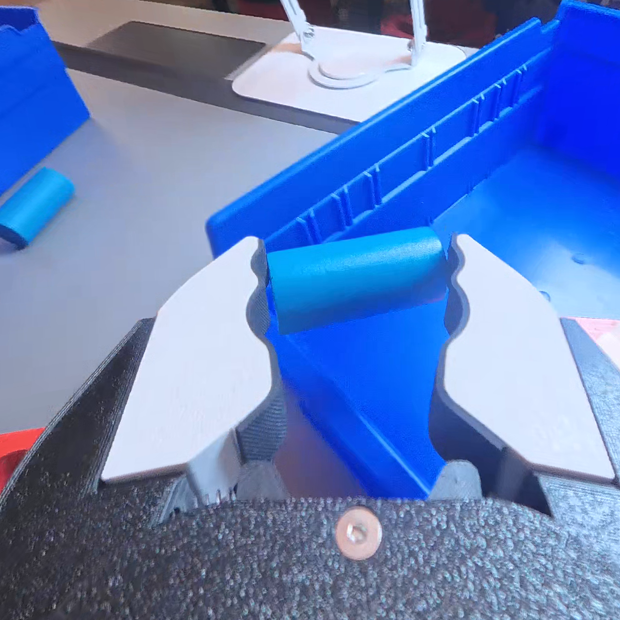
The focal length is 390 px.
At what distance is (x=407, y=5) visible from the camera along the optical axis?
1.810 metres

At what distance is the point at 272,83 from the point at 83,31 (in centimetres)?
36.8

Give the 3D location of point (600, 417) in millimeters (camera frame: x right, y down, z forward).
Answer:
(51, 19, 64)

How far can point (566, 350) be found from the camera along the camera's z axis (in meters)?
0.076

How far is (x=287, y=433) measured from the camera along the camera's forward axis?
223 mm

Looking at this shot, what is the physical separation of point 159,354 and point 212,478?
0.096 feet

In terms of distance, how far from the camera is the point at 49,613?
0.182 ft

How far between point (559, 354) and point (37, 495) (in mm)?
94

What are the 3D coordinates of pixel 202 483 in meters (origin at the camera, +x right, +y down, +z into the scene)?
(-0.017, 0.028, 0.070)

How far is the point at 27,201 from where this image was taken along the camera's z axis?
32.5 centimetres

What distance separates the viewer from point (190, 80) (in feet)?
1.451

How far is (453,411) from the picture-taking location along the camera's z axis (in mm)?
70

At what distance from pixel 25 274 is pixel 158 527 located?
1.092 feet

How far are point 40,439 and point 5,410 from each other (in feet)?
0.770

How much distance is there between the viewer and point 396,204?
0.759 feet

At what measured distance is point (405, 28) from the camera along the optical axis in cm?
135.0

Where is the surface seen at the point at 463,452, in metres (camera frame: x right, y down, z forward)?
(0.029, 0.026, 0.071)

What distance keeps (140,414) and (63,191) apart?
0.337 metres
